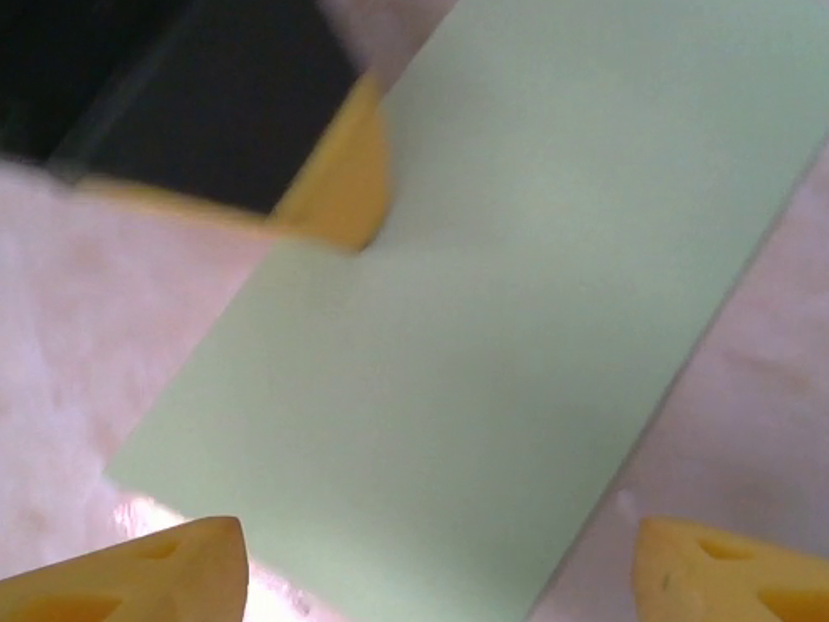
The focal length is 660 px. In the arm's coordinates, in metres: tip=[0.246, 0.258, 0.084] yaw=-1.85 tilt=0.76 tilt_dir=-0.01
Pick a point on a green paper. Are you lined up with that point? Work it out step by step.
Green paper: at (415, 412)
Where the gripper would land if lowered straight down: (511, 525)
Error right in the image ≈ -0.024 m
Error up in the image ≈ 0.028 m
Image right, in the arm's axes = (cos(yaw), sin(yaw)) = (cos(-1.85), sin(-1.85)) = (-0.276, -0.961)
Image up, in the arm's axes = (-sin(yaw), cos(yaw)) = (0.961, -0.276)
Move = error right × image right + error up × image up = -0.024 × (-0.276, -0.961) + 0.028 × (0.961, -0.276) = (0.034, 0.015) m
New position = tip + move = (0.246, 0.258) + (0.034, 0.015) = (0.280, 0.273) m
Distance to move = √(0.034² + 0.015²) = 0.037 m
Lined up (within 0.02 m)? 0.037 ≥ 0.02, so no
